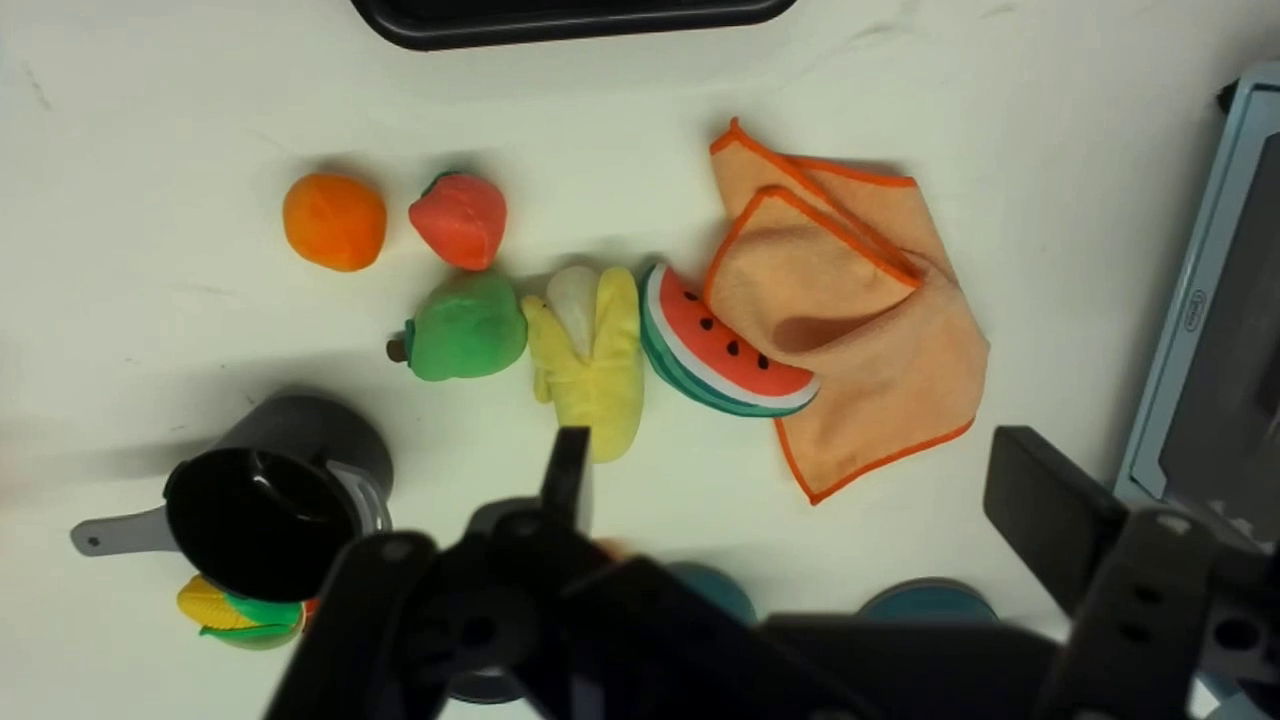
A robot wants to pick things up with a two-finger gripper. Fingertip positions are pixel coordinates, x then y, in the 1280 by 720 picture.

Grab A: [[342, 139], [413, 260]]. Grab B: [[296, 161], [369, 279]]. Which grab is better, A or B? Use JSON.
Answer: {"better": "B", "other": "slips"}

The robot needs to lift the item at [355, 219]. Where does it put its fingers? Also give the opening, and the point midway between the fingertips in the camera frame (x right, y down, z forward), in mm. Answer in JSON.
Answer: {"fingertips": [[295, 159], [389, 273]], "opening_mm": 81, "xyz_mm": [-177, -86, 433]}

